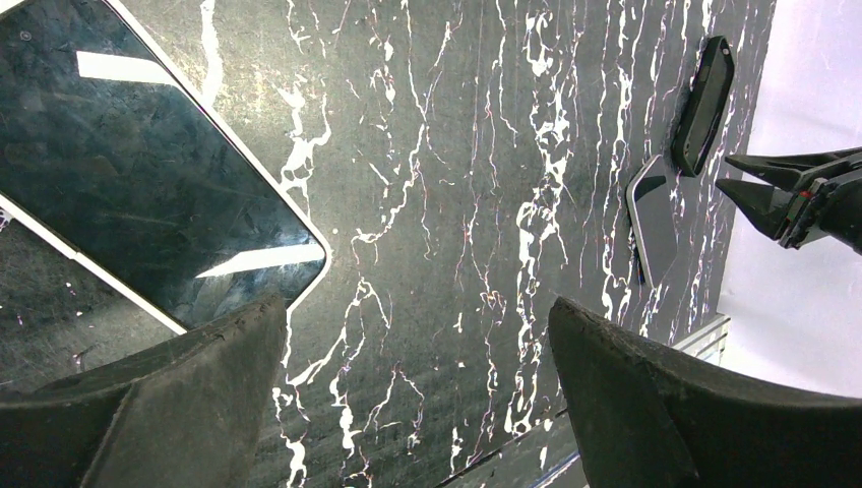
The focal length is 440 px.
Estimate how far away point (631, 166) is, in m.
0.435
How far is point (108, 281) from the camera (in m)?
0.166
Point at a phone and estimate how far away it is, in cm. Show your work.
Position in the image: (135, 183)
Edge pixels: (46, 241), (203, 105)
Span in the image = √((203 − 46)² + (241 − 105)²) = 208 px
Physical span ≈ 7.4 cm
Depth = focal length × physical span / span in the image = 440 × 7.4 / 208 = 15.7 cm
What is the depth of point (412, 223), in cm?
27.1
